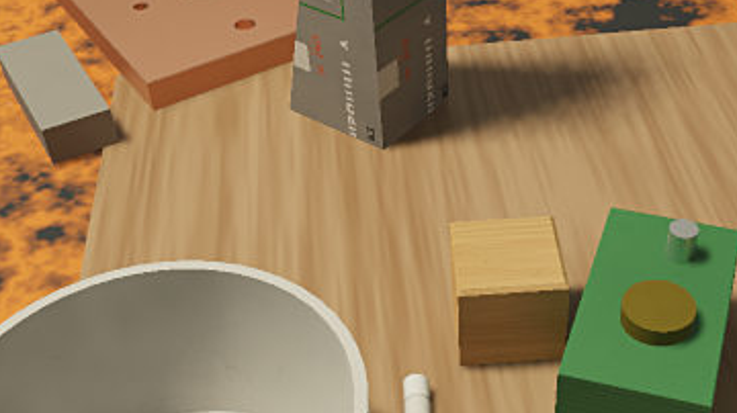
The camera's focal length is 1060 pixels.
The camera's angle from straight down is 51°.
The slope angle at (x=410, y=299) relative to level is 0°.
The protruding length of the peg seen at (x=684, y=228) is 1.1 cm.
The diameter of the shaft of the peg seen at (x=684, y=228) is 0.9 cm.
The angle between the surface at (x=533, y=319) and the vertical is 0°.
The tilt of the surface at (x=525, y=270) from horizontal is 0°.
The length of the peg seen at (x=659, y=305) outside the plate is 0.6 cm.
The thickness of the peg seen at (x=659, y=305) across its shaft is 2.2 cm.
